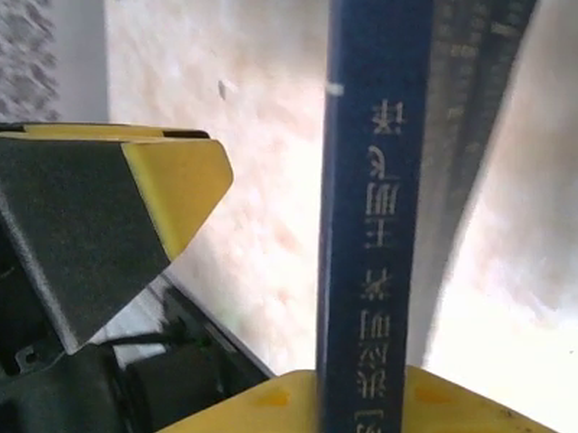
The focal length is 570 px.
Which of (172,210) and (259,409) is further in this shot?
(172,210)

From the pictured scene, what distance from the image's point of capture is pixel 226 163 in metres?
0.182

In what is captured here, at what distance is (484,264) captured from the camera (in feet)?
0.711

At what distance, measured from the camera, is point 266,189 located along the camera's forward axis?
1.149 feet

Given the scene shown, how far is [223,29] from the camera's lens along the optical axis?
14.39 inches

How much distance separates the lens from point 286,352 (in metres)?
0.362

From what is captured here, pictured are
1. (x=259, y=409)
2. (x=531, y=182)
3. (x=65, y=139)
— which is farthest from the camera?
(x=531, y=182)

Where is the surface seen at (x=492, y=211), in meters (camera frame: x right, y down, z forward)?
(0.077, -0.002, 0.209)

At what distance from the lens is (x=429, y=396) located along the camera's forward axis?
0.080 metres

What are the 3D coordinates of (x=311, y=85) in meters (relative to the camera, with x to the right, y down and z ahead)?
(0.012, -0.068, 0.294)

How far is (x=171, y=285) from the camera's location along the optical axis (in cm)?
51.5

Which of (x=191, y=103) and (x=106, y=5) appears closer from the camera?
(x=191, y=103)

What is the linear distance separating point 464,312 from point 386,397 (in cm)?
18.1

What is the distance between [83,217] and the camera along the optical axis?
0.504 feet

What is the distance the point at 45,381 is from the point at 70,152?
252 millimetres

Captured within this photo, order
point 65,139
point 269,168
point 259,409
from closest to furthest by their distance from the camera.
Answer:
point 259,409, point 65,139, point 269,168

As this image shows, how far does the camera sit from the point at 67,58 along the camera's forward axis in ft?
1.994

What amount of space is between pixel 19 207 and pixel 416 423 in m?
0.116

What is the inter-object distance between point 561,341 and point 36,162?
0.572 ft

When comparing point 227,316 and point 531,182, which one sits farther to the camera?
point 227,316

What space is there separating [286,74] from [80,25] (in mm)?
381

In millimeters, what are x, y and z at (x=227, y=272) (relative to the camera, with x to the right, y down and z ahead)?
(-43, 39, 418)

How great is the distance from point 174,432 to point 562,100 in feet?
0.526
